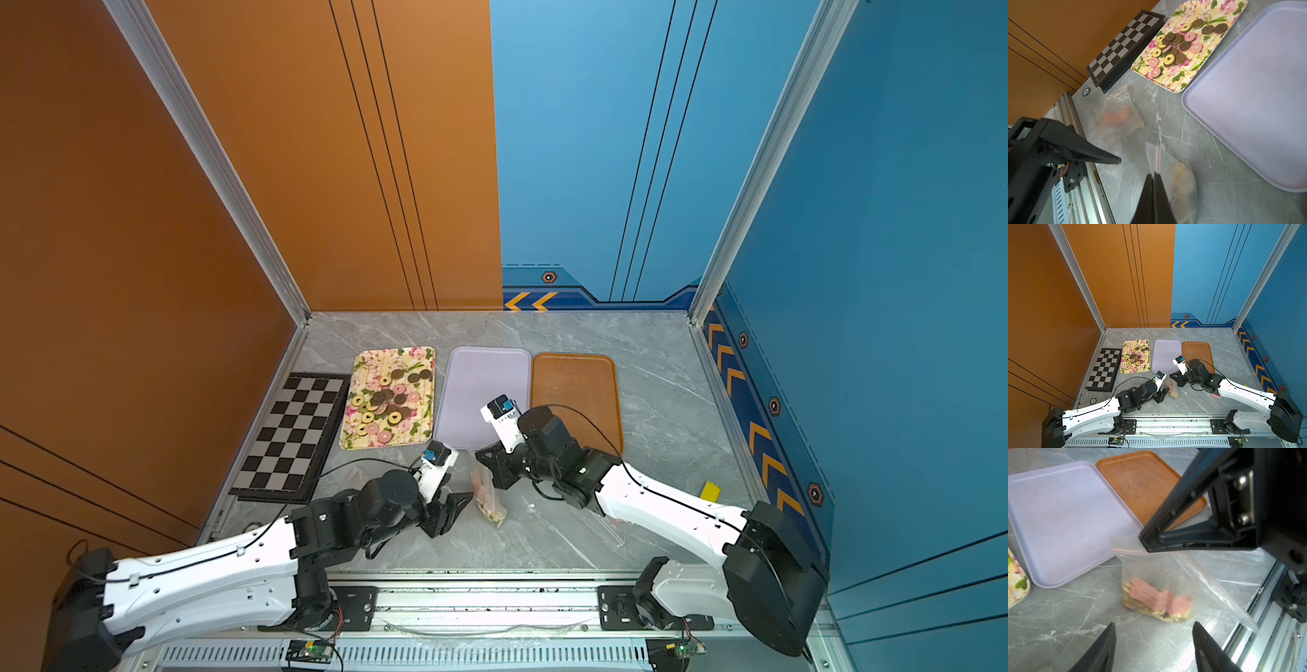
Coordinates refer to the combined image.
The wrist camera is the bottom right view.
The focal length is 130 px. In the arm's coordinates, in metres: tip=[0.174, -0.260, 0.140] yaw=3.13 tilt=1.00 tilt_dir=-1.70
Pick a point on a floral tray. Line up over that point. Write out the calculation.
Floral tray: at (1009, 583)
Where the gripper would land: (1141, 632)
Offset right in the image ≈ -0.221 m
Offset up in the image ≈ 0.064 m
Image right, in the arm's axes = (cos(yaw), sin(yaw)) = (cos(3.13), sin(3.13)) = (-1.000, 0.012)
Image up, in the arm's axes = (-sin(yaw), cos(yaw)) = (-0.012, -1.000)
Move = offset right × image right + offset up × image up = -0.221 × (-1.000, 0.012) + 0.064 × (-0.012, -1.000) = (0.220, -0.067) m
New position = tip + move = (0.174, -0.260) + (0.220, -0.067) = (0.394, -0.327) m
Length of the move = √(0.220² + (-0.067)²) = 0.230 m
Already lined up (within 0.02 m)? 0.230 ≥ 0.02, so no
